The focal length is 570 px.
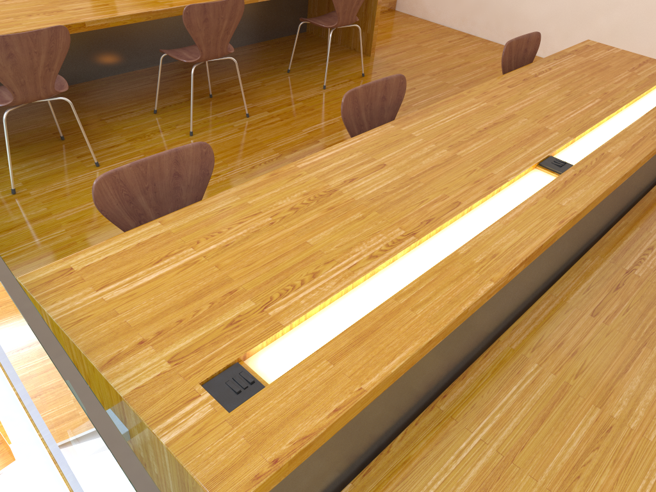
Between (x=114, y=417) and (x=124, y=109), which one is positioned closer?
(x=114, y=417)

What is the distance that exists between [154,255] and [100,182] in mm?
274

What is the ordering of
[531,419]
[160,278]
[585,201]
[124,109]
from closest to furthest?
[160,278] < [531,419] < [585,201] < [124,109]

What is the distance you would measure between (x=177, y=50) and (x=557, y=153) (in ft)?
7.08

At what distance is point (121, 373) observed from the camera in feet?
3.61

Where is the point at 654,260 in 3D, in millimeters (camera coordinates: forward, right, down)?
(2094, 1203, 53)

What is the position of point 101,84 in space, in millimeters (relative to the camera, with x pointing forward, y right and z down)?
(3648, -1454, -1039)

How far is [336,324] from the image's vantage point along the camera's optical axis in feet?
4.22

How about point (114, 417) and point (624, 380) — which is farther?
point (624, 380)

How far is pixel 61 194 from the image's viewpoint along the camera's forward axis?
2626 millimetres

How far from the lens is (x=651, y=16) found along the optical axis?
13.8 feet

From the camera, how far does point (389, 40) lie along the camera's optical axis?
16.0 ft

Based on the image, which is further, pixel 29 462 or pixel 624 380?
pixel 29 462

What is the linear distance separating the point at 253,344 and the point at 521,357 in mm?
859

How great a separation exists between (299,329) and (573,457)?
758 mm

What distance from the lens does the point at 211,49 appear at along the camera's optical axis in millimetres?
3047

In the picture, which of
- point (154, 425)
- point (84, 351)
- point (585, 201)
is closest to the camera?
point (154, 425)

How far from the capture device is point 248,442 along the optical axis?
1.00 metres

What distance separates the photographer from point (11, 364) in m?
1.51

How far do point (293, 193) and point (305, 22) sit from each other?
261 cm

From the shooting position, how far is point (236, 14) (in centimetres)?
304

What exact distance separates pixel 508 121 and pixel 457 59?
2633 millimetres

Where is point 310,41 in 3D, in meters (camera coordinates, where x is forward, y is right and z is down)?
(4.68, -0.15, -1.69)
